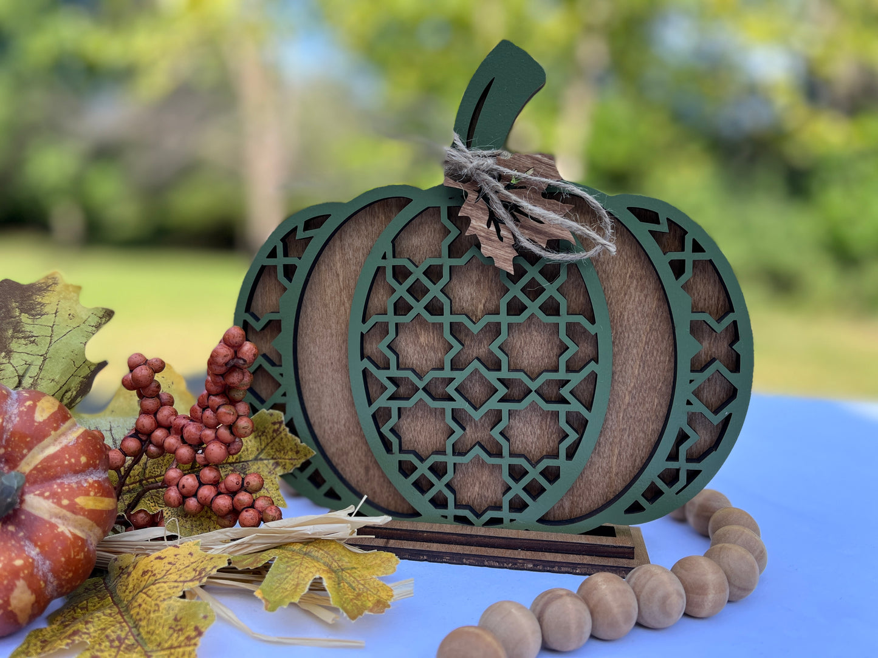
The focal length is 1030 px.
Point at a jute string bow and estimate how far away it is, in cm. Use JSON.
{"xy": [518, 201], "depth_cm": 41.6}
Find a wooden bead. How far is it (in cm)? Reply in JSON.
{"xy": [657, 596], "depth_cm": 36.6}
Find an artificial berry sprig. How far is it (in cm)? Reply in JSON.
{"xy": [195, 439], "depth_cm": 40.7}
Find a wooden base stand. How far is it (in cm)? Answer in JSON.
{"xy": [511, 547], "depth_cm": 42.5}
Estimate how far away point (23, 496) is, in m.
0.36
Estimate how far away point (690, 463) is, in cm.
42.4
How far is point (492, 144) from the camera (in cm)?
43.1
